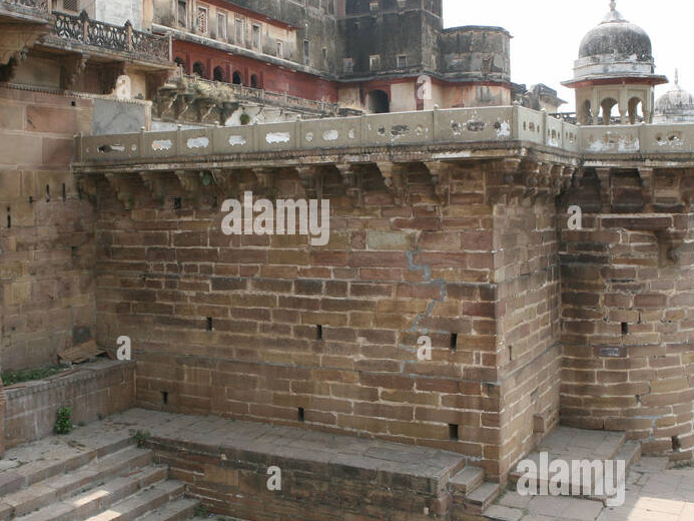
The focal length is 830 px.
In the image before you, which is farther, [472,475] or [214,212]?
[214,212]

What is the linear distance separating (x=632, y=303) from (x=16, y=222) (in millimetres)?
9473

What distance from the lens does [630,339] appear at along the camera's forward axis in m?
13.2

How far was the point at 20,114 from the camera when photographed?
40.9ft

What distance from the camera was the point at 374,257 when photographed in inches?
447

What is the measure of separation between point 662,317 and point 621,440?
1972 millimetres

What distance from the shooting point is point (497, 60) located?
3866 cm

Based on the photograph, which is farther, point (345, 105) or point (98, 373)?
point (345, 105)

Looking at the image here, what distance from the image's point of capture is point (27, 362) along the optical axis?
12516 millimetres

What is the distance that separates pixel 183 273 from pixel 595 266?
6.39 meters

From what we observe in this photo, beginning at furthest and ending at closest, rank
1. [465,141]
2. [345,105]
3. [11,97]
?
[345,105] → [11,97] → [465,141]

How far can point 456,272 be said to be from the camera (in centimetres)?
1084

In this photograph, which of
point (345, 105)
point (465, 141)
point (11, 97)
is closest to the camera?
point (465, 141)

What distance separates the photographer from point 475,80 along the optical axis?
37552 millimetres

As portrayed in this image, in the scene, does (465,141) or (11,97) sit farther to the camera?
(11,97)

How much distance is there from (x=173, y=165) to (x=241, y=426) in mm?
4026

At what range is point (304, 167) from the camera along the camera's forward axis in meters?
11.4

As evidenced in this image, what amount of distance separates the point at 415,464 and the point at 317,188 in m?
3.96

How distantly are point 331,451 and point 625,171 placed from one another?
19.9 ft

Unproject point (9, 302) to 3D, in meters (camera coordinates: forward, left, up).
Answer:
(12.19, 5.10, -0.63)

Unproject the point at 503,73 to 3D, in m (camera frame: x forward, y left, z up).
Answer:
(39.00, -7.10, 8.57)

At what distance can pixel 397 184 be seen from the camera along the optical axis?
35.9 ft

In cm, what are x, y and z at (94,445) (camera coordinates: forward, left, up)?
(1135, 352, -258)
